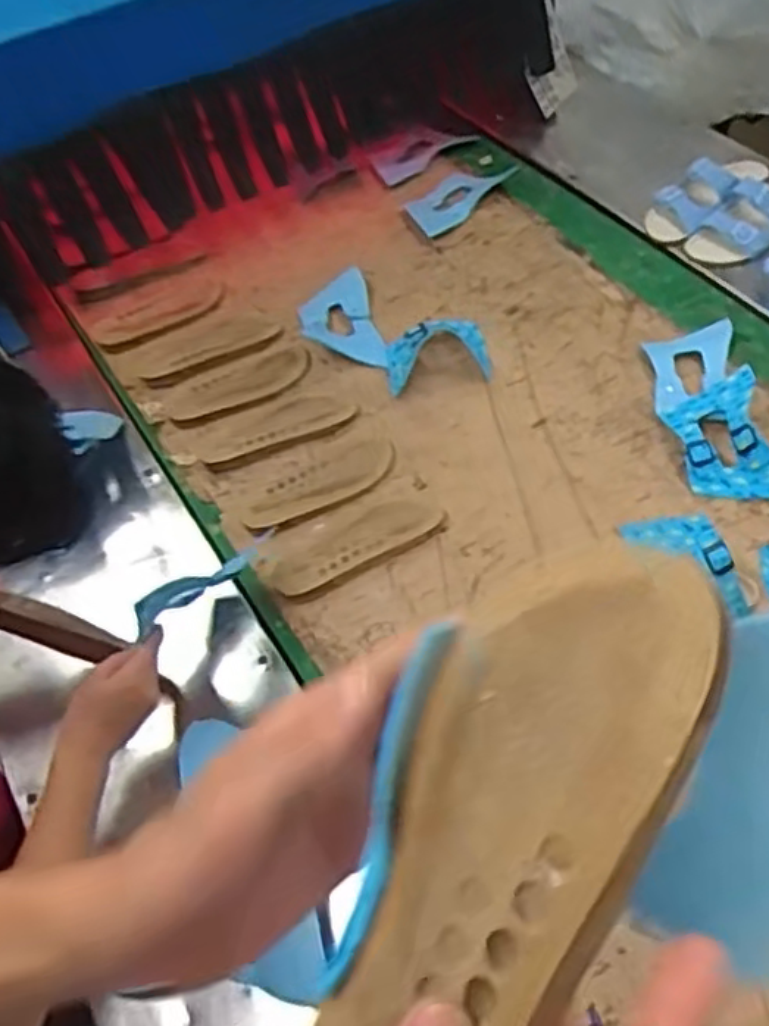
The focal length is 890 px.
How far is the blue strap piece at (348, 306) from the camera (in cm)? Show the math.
Edges: (353, 266), (353, 361)
Actual span ≈ 14.3 cm
Span in pixels = 361 − 266 = 95 px
Depth = focal length × actual span ÷ span in pixels = 890 × 14.3 ÷ 95 = 134.0 cm
